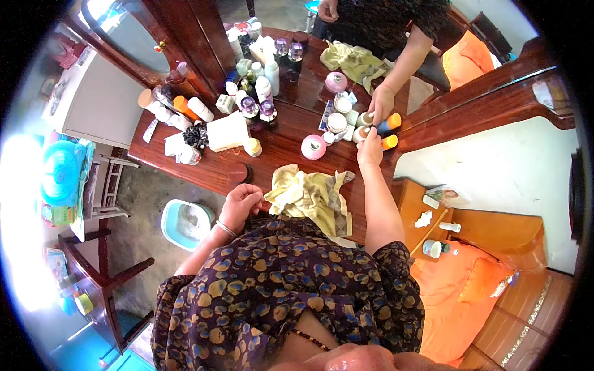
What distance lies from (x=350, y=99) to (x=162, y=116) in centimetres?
65.7

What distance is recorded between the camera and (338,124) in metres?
0.56

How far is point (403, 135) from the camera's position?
19.01 inches

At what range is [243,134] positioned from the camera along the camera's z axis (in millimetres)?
548

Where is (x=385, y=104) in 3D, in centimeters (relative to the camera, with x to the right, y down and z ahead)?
(29.3, -29.6, 50.8)

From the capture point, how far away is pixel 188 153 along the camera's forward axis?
1.740ft

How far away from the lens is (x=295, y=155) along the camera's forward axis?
0.65 metres

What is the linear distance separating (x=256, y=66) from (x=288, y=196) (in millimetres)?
443

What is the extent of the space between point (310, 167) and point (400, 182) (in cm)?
55.0

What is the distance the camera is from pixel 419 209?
0.91m

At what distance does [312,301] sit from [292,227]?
16.8 centimetres

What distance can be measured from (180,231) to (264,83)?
3.990 ft

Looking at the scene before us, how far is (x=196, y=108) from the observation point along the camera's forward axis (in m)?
0.49

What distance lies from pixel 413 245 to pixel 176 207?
62.86 inches

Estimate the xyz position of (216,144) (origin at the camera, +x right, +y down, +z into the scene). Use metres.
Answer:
(-0.245, -0.163, 0.553)

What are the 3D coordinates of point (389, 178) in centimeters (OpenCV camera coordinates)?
(35.0, -6.7, 63.3)

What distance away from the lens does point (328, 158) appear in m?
0.65

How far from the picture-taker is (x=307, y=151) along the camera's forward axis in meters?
0.58
